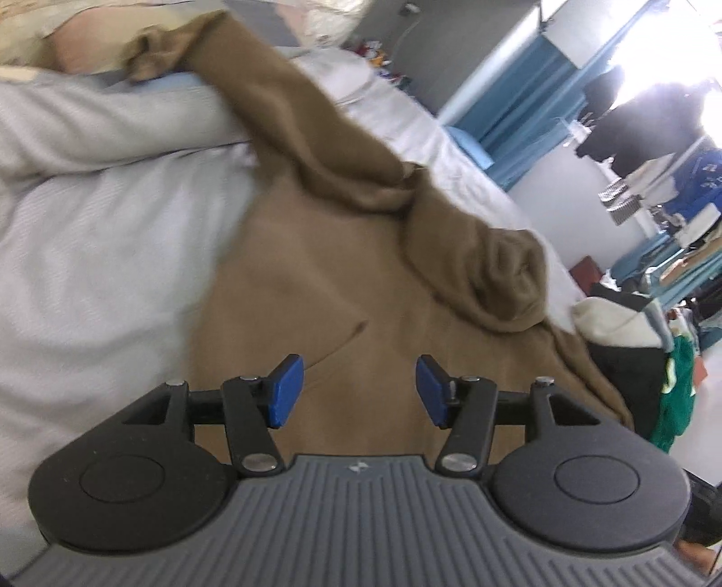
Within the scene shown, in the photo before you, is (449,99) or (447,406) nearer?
(447,406)

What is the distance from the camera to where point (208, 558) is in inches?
1.39

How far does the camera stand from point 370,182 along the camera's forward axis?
20.13 inches

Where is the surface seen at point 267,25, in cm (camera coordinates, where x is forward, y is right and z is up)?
(58.5, -22.0, 60.5)

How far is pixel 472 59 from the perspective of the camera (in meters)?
1.260

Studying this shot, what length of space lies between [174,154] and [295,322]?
26.9 cm

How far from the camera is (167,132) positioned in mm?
322

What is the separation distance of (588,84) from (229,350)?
2.218 meters

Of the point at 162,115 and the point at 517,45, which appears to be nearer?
the point at 162,115

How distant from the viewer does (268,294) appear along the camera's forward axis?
0.309 meters

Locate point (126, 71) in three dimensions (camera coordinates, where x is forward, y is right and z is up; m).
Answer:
(0.276, -0.294, 0.268)

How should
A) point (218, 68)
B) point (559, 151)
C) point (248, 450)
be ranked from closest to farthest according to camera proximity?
point (248, 450) < point (218, 68) < point (559, 151)

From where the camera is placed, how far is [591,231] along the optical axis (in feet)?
6.800

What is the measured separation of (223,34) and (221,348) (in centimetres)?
42.2

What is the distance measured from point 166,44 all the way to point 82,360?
39.1 centimetres

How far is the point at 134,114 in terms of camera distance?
0.282m

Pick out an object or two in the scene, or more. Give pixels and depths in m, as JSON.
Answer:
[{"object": "tan hooded sweatshirt", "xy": [324, 290], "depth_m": 0.367}, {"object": "white bed", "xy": [90, 253], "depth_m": 0.244}]

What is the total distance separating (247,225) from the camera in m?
0.340
